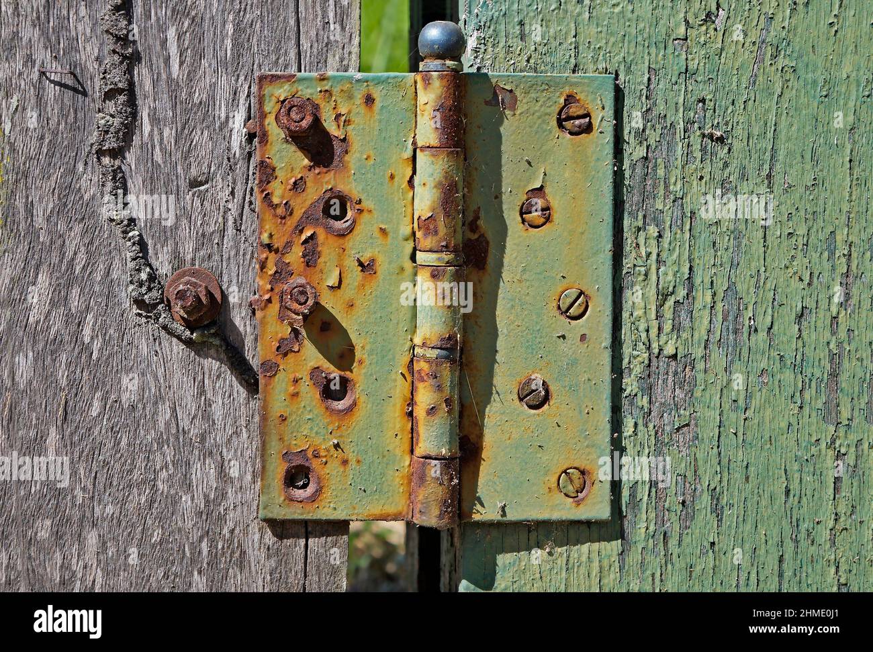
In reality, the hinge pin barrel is 1.3 cm wide.
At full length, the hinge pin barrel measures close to 14.1 cm.
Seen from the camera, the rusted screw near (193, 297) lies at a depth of 30.5 cm.
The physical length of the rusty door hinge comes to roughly 14.4 cm.
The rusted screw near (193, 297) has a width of 1.8 cm.
